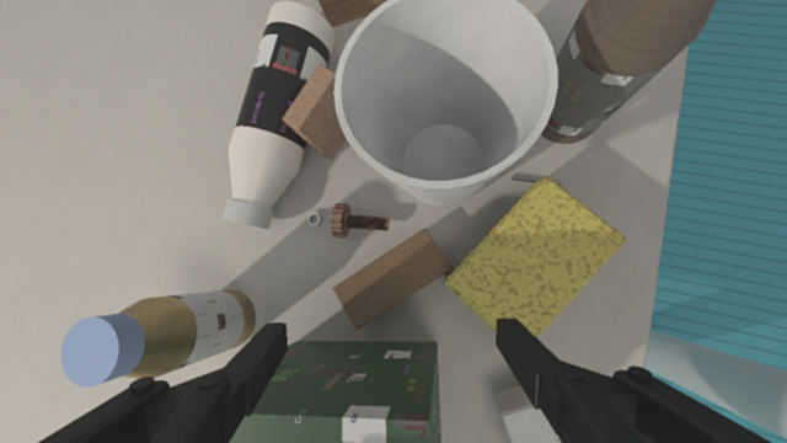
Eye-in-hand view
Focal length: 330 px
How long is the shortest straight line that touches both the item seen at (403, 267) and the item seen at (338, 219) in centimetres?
1.3
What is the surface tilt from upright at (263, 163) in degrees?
52
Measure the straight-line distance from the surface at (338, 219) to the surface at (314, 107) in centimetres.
7.0
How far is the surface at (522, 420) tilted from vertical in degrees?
90
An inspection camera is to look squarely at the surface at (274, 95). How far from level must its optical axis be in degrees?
70
